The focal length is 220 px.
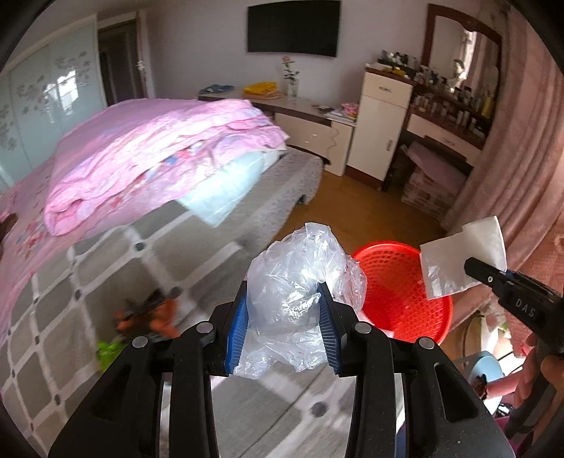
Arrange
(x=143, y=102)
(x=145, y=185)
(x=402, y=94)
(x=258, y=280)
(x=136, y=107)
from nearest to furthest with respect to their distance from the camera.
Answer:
(x=258, y=280) → (x=145, y=185) → (x=402, y=94) → (x=136, y=107) → (x=143, y=102)

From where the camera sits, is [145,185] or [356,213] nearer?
[145,185]

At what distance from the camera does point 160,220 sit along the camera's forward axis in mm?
303

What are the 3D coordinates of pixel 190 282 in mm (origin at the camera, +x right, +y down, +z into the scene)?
(-108, 55, 237)

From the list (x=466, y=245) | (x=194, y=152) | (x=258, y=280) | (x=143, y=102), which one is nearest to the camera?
(x=258, y=280)

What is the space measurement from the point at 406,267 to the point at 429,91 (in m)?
1.367

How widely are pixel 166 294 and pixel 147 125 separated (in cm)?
72.5

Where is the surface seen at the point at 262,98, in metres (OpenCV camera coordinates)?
(-0.156, -1.101, 1.507)

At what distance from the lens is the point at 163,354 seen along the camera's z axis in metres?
0.062

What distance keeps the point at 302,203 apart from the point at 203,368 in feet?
3.810

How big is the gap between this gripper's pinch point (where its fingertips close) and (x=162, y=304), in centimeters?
13.3

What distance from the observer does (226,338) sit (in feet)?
0.231

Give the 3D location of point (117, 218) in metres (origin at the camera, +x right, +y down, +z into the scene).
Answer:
(-0.481, -0.050, 0.504)

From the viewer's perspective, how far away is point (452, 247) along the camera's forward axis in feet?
0.573

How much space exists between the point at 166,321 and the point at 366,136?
1389mm

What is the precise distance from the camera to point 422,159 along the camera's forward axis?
1097 mm

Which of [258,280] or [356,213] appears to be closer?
[258,280]

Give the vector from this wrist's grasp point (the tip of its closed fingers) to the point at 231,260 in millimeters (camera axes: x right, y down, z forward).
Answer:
(-62, -4, 132)

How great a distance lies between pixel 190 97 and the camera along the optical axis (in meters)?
2.465

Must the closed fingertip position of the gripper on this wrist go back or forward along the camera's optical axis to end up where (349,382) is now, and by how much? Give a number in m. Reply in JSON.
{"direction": "forward", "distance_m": 0.041}

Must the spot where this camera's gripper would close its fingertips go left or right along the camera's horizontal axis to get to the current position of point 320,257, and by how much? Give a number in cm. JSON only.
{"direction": "right", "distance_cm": 2.1}

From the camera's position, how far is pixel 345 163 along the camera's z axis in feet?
4.670

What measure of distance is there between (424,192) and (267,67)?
171.8cm

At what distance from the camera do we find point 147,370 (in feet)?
0.164

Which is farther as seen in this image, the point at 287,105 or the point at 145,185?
the point at 287,105

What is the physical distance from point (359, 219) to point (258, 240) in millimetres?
622

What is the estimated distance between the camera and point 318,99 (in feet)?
5.064
